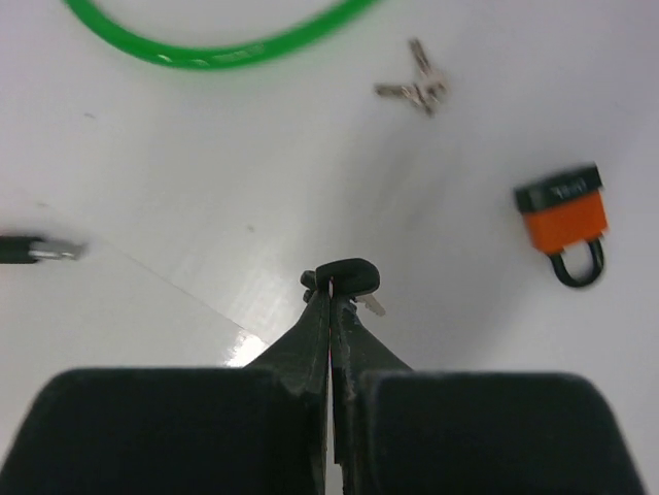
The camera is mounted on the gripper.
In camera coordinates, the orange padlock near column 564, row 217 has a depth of 23.1cm.
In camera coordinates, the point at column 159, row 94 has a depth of 24.3cm.
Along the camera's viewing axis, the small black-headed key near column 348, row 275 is 14.2cm out.
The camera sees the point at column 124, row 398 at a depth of 3.3cm.
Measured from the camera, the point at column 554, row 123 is 25.0cm away.
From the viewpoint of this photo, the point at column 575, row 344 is 25.6cm away.
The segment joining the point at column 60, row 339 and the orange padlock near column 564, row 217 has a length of 31.3cm.
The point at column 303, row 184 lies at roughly 24.8cm from the camera.
